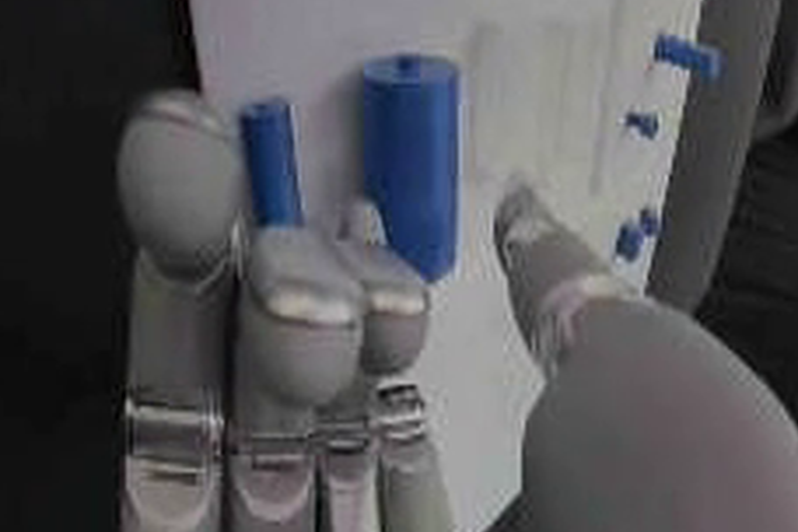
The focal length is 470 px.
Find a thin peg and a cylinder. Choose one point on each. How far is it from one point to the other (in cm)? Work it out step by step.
Thin peg: at (271, 159), depth ≈ 12.0 cm
Cylinder: at (418, 159), depth ≈ 13.9 cm
Difference in the image plane ≈ 3.9 cm
Depth difference = 13.9 − 12.0 = 1.9 cm
Distance = √(difference in the image plane² + depth difference²) = √(3.9² + 1.9²) = 4.3 cm
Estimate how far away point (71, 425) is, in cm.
11.6
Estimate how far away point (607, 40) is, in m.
0.244
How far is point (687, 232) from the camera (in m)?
0.550
